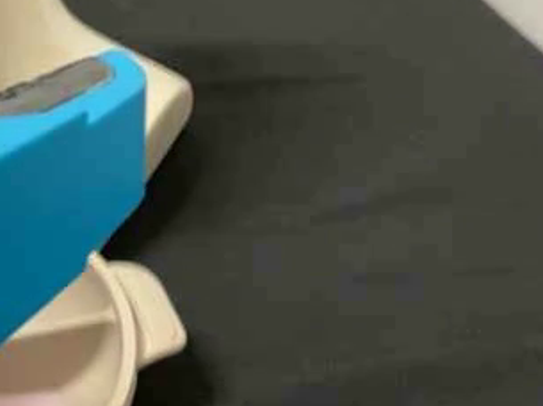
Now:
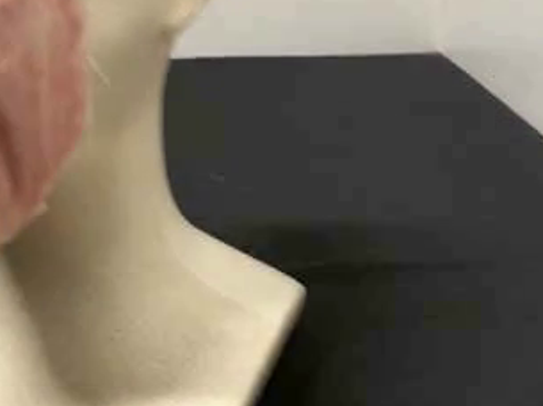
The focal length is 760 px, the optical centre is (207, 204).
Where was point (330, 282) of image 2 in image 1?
[225, 97]
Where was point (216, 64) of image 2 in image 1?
out of view
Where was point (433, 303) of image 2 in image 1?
[319, 110]
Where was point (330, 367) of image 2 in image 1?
[216, 162]
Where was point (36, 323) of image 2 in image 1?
out of view
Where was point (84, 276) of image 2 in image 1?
out of view
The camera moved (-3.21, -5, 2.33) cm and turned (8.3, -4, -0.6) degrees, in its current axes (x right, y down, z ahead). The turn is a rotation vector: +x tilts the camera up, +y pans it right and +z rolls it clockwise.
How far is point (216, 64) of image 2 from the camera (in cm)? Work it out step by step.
Same point in image 1: out of view, so can't triangulate
Estimated depth ≈ 87.2 cm
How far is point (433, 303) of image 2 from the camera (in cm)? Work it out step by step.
Same point in image 1: (319, 110)
Lens distortion: small
With the camera's turn undone = (319, 110) rotated by (-8.3, 4, 0.6) degrees = (373, 222)
Parallax in y = 222 − 303 = -81 px
Pixels from centre = 222 − 204 = 18 px
Depth = (focal length × move down − pixels from centre × move ahead) ÷ parallax = (760 × (-5) − 18 × 2.33) ÷ (-81) = (-3800 − 41.94) ÷ (-81) = -3841.94 ÷ (-81) = 47.4 cm
